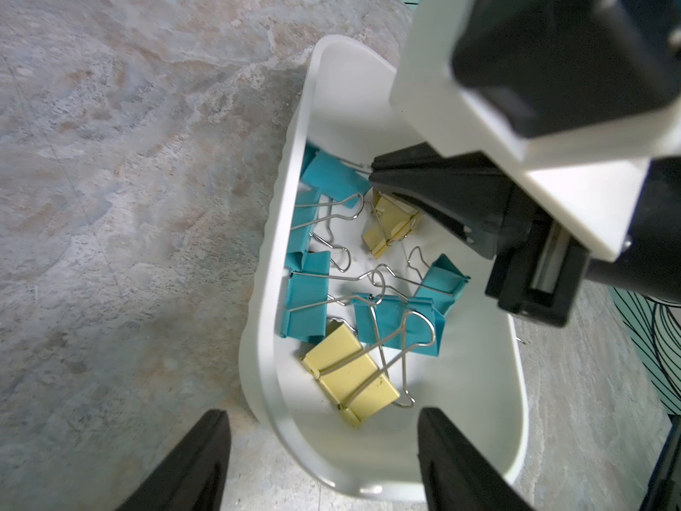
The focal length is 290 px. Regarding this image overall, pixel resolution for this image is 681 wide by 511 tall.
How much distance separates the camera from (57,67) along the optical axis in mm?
143

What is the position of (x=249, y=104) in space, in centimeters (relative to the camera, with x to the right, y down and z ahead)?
(-6.8, -10.5, 21.0)

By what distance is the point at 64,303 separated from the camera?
113 millimetres

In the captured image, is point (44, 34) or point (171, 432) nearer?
point (171, 432)

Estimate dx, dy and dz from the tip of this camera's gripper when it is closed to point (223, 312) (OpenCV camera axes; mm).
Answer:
(-58, -23, 56)

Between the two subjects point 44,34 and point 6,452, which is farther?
point 44,34

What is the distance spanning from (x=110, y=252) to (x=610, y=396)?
0.58m

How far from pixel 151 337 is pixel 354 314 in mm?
121

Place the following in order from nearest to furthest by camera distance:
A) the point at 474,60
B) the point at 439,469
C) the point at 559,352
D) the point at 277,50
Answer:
1. the point at 474,60
2. the point at 439,469
3. the point at 277,50
4. the point at 559,352

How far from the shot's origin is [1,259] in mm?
106

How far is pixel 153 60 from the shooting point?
0.579 ft

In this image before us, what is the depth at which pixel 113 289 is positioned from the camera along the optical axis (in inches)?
4.92

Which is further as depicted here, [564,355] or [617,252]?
[564,355]

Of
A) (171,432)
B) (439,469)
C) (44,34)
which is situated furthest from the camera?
(44,34)

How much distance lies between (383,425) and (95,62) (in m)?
0.26

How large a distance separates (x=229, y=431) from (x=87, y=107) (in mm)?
169

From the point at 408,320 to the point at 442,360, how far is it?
5.0 cm

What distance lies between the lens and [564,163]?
2.62 inches

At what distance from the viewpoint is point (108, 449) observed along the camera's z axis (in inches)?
4.19

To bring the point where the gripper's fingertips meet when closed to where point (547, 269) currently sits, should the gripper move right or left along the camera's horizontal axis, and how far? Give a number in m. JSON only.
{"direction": "right", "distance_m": 0.083}

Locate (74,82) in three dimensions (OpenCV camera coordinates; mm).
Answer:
(-142, -86, 145)

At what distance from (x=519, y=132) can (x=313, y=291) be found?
0.12 m

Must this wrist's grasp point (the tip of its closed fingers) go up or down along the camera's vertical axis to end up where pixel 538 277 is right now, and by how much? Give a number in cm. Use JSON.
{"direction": "up", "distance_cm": 4.4}

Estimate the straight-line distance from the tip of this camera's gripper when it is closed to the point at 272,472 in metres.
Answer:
0.07

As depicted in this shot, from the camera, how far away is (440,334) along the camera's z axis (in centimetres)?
19.1

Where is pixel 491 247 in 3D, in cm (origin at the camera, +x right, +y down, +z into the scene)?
(6.6, -0.3, 13.1)

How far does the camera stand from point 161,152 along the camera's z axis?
160 mm
